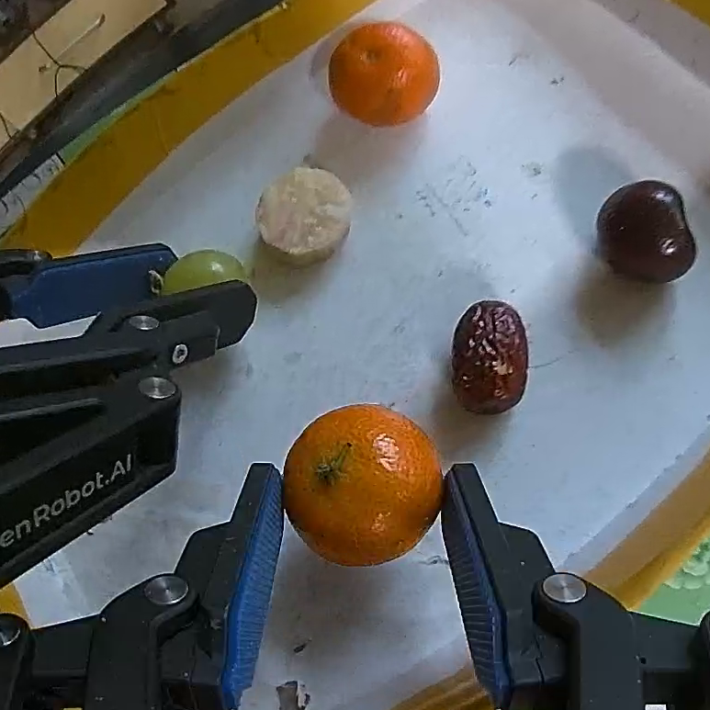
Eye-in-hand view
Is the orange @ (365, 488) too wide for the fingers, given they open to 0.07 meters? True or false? False
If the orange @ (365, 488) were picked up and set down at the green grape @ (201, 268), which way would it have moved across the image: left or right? Left
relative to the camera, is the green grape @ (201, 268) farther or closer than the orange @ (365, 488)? Farther
